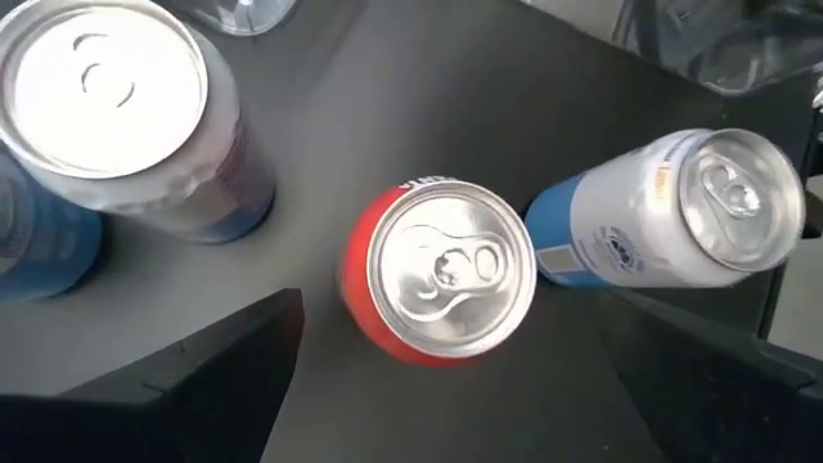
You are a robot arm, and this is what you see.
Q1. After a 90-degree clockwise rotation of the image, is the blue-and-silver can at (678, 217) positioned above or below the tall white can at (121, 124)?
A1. Below

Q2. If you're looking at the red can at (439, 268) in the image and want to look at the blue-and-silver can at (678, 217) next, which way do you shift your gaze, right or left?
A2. Right

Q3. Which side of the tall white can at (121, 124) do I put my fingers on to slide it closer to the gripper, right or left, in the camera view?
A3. Left

